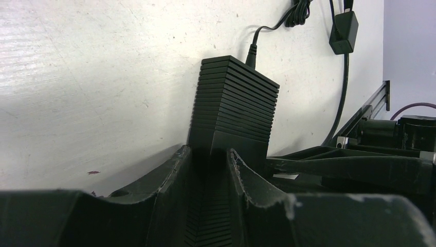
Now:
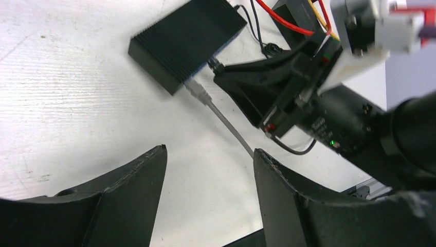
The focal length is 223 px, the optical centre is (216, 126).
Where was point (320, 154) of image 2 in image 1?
[335, 76]
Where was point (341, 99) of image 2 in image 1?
moved
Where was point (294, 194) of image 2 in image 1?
on the gripper
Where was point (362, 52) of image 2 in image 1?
moved
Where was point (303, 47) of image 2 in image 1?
moved
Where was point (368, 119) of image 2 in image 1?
moved
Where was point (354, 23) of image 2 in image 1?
moved
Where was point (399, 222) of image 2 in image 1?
on the gripper
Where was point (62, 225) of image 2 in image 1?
on the gripper
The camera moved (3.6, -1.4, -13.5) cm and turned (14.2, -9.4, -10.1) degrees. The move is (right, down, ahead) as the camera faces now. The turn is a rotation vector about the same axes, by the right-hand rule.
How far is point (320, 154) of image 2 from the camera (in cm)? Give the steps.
In image 1: (335, 76)
Lens distortion: small
Without the rotation = (335, 76) rotated by (-14.2, 9.4, 10.1) degrees = (388, 157)
Shift in x = 388 − 320 = 68 px
Pixels from centre = 388 − 216 = 172 px
Depth = (focal length × move right − pixels from centre × move ahead) ÷ shift = (223 × 3.6 − 172 × (-13.5)) ÷ 68 = (802.8 − (-2322)) ÷ 68 = 3124.8 ÷ 68 = 46.0 cm
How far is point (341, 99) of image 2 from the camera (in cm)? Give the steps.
In image 1: it moved, so can't triangulate
Depth ≈ 19.1 cm
